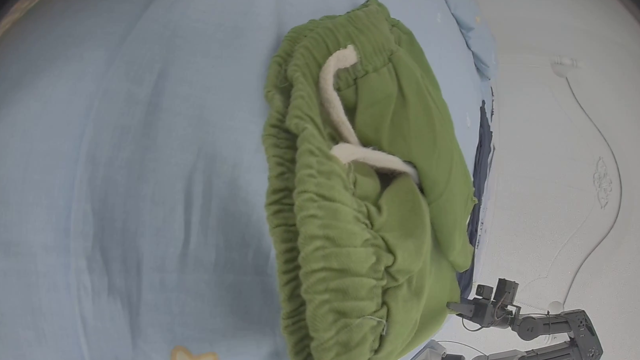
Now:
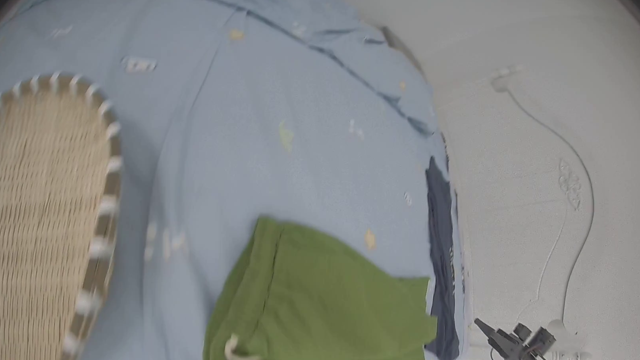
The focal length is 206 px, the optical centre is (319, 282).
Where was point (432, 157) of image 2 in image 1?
[483, 101]
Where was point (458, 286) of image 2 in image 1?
[477, 238]
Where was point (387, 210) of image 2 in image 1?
[456, 113]
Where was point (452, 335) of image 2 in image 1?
[470, 278]
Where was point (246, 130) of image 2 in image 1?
out of view
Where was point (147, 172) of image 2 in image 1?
out of view
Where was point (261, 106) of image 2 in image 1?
out of view
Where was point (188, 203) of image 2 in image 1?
out of view
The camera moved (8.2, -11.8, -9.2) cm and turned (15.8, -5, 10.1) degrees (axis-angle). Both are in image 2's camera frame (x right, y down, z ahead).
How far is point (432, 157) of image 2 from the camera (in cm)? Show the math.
Same point in image 1: (483, 101)
Lens distortion: too large to triangulate
Estimated depth ≈ 68.4 cm
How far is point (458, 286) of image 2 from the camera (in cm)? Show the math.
Same point in image 1: (477, 238)
Lens distortion: too large to triangulate
Estimated depth ≈ 77.5 cm
